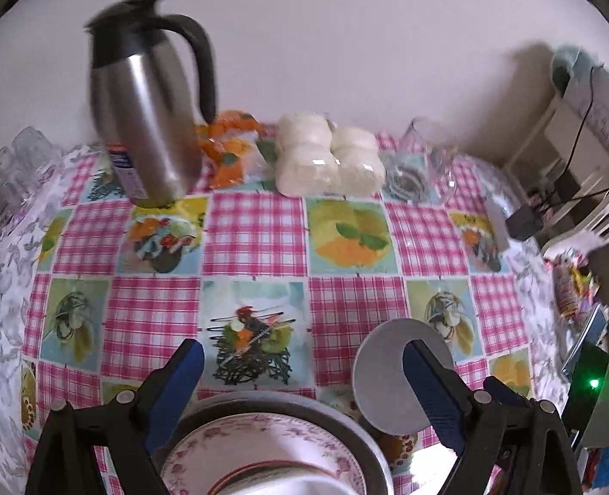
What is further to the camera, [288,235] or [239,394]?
[288,235]

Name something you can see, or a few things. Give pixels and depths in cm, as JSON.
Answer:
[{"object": "pink checked cloth", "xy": [256, 233], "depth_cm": 31.7}, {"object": "pink floral plate", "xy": [260, 443], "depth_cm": 18.3}, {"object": "steel thermos jug", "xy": [144, 121], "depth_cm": 21.9}, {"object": "metal pan", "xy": [372, 443], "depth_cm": 17.5}, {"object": "plain grey-white plate", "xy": [384, 374], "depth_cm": 20.5}]

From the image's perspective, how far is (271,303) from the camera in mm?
280

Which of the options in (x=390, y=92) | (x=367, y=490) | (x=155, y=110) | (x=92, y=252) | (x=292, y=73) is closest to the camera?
(x=367, y=490)

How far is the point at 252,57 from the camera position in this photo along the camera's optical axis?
1.118 ft

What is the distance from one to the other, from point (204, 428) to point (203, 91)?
30.1 cm

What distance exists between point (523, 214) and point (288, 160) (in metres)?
0.39

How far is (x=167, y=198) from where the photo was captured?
1.041ft

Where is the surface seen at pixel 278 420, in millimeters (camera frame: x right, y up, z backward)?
(-21, -140, -181)

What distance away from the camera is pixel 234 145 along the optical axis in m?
0.33

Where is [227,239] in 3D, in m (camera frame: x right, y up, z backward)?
(-0.093, 0.010, -0.309)

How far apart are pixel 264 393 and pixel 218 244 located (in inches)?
7.25

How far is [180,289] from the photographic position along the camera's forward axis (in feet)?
0.89

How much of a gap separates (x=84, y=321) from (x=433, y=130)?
534 millimetres

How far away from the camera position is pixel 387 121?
46.5 centimetres

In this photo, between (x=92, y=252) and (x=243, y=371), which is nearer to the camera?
(x=243, y=371)

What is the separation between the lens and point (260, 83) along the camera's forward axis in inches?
15.12

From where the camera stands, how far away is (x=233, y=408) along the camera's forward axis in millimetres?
176
